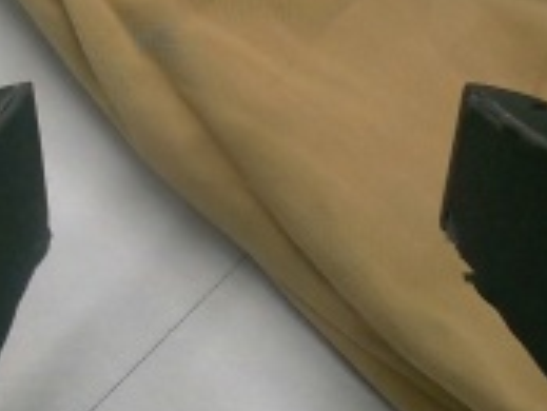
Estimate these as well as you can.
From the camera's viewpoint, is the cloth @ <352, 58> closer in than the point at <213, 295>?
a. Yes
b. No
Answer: b.
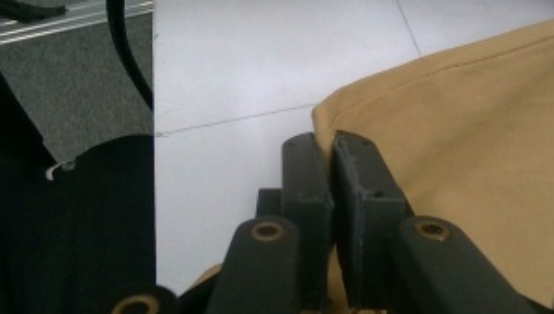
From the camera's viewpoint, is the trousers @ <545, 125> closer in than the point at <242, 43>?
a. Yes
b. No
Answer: a.
